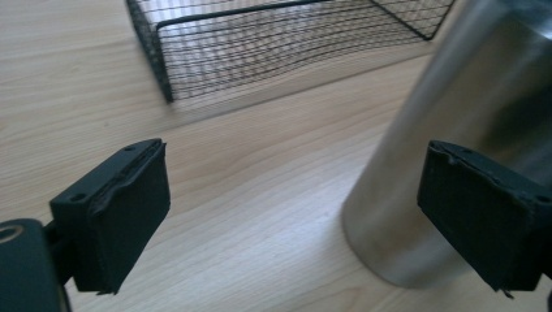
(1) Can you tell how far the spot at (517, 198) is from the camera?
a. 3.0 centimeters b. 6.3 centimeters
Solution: b. 6.3 centimeters
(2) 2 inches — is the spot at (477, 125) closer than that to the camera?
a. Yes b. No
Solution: b. No
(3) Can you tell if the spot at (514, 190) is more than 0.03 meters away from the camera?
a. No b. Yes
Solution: b. Yes
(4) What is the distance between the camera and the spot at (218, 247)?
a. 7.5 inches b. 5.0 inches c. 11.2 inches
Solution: a. 7.5 inches
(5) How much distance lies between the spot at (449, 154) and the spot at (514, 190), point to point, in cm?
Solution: 2.2 centimeters.
